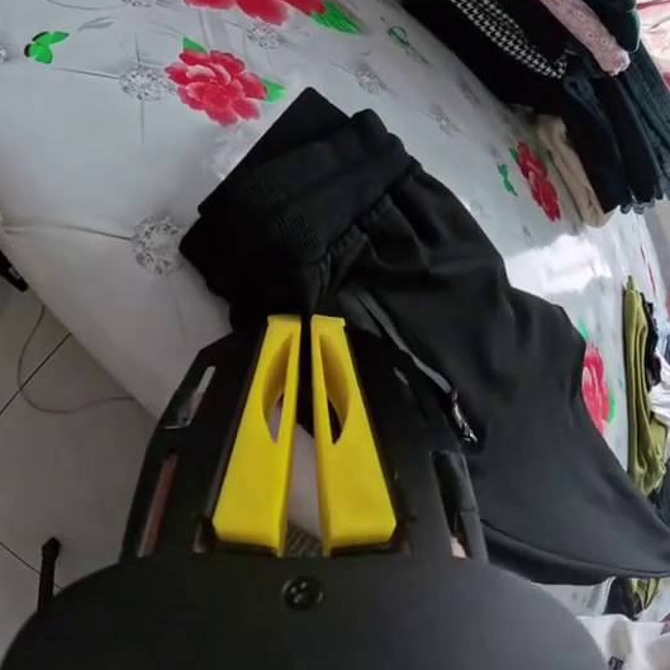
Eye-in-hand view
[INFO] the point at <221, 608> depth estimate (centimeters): 4
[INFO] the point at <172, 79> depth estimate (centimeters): 19
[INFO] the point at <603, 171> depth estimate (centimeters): 51
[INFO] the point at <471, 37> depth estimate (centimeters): 40
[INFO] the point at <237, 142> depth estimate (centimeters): 21
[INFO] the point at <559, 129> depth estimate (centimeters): 52
